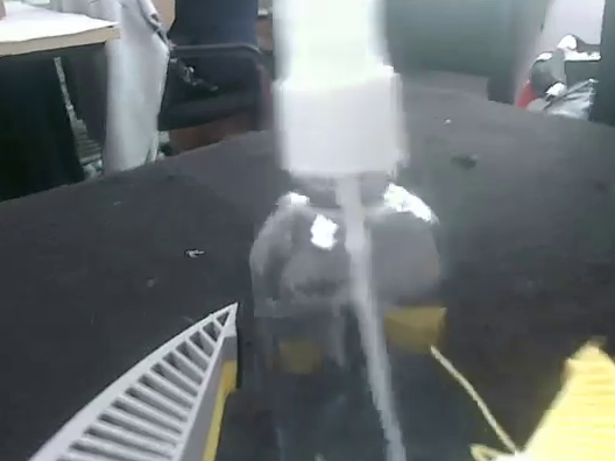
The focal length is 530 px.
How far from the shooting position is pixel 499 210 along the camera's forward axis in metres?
0.292

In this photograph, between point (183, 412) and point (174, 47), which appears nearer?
point (183, 412)

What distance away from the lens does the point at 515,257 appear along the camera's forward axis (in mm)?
253

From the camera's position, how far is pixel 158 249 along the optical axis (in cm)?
27.0

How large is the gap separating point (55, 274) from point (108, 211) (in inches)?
2.44

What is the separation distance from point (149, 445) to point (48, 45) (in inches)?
48.98

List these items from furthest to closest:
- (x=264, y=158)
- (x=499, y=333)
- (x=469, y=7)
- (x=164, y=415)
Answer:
(x=469, y=7) → (x=264, y=158) → (x=499, y=333) → (x=164, y=415)

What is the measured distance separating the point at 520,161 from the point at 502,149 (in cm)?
2.0

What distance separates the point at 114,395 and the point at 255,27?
1855 millimetres

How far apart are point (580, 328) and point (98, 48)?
125.3 centimetres

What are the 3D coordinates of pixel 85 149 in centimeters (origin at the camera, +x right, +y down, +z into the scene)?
(-77.1, -28.1, 182.4)

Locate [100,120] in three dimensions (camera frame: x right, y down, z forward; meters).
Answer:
(-0.631, -0.336, 1.601)

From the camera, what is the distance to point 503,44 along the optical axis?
2150mm

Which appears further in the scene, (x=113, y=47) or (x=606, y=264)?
(x=113, y=47)

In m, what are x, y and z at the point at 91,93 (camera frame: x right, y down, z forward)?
(-0.657, -0.416, 1.592)

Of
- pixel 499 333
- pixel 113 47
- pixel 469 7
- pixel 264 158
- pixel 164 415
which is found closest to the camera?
pixel 164 415

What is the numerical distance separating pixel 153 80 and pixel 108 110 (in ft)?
0.551

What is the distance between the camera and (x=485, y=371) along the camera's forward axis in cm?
19.3

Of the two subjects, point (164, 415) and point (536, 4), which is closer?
point (164, 415)

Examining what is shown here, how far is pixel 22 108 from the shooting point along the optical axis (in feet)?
4.030

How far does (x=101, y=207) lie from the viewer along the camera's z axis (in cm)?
31.1

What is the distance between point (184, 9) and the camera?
5.748ft

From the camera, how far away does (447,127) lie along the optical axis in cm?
40.7
